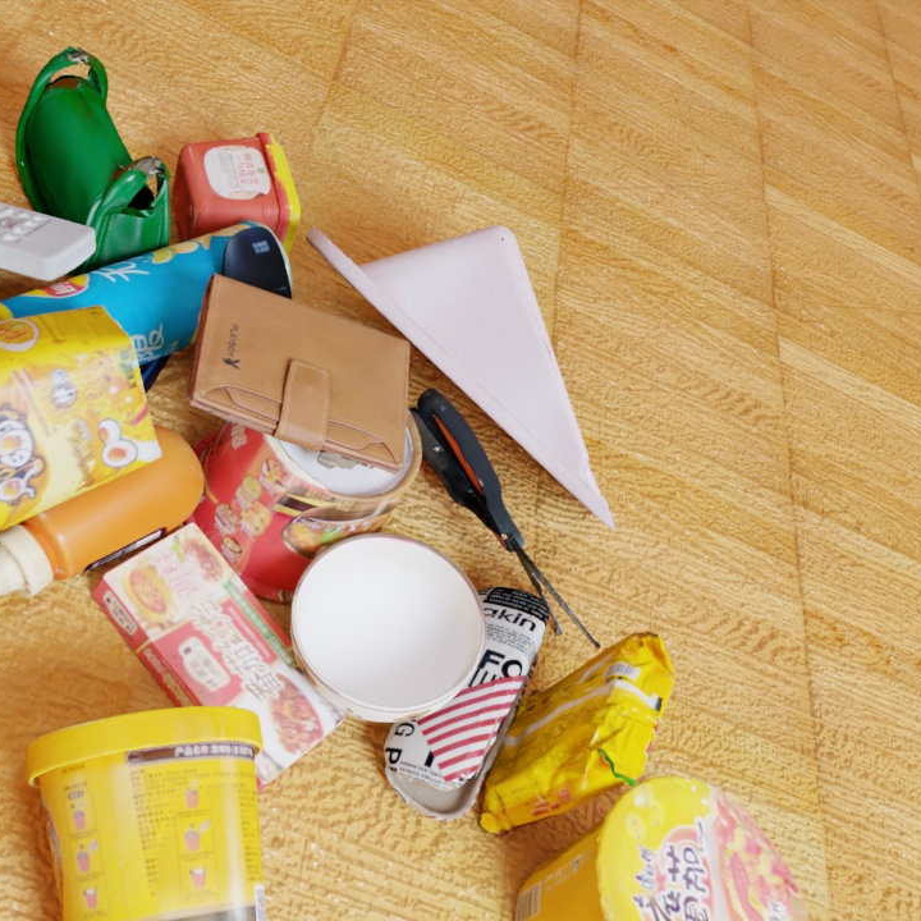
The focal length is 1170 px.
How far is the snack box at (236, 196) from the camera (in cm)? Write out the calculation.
Edge pixels: (174, 199), (299, 199)
Real size ~ 9.3 cm
Size in pixels = 299 - 174 = 125 px
Distance from the camera = focal length * real size / size in pixels = 1170 * 9.3 / 125 = 87.0 cm
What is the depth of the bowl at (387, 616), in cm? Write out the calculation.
Edge pixels: (290, 627), (485, 627)
Real size ~ 11.6 cm
Size in pixels = 485 - 290 = 195 px
Distance from the camera = focal length * real size / size in pixels = 1170 * 11.6 / 195 = 69.6 cm
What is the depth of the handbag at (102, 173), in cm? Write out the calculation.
Edge pixels: (48, 61), (163, 247)
Real size ~ 14.9 cm
Size in pixels = sqrt((163 - 48)**2 + (247 - 61)**2) = 219 px
Distance from the camera = focal length * real size / size in pixels = 1170 * 14.9 / 219 = 79.6 cm
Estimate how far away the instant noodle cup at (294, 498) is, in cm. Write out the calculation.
Edge pixels: (197, 452), (420, 452)
Real size ~ 14.1 cm
Size in pixels = 420 - 197 = 223 px
Distance from the camera = focal length * real size / size in pixels = 1170 * 14.1 / 223 = 74.0 cm
